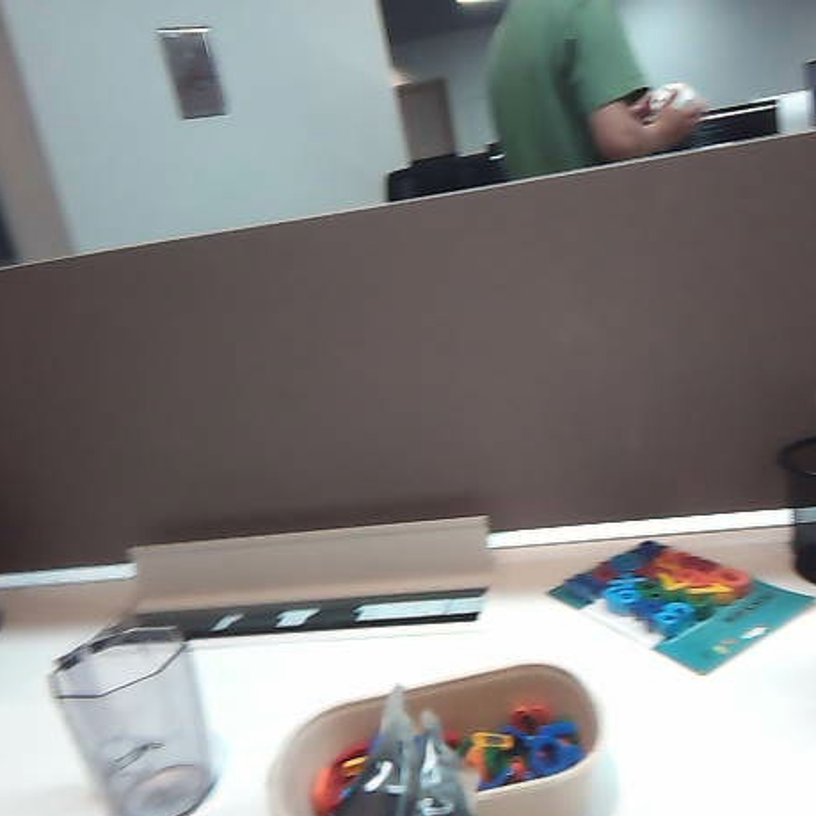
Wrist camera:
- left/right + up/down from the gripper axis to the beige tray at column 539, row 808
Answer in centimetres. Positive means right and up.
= (3.2, -31.0)
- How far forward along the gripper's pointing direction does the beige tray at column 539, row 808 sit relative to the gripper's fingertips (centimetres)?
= 19.5
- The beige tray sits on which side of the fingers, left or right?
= right
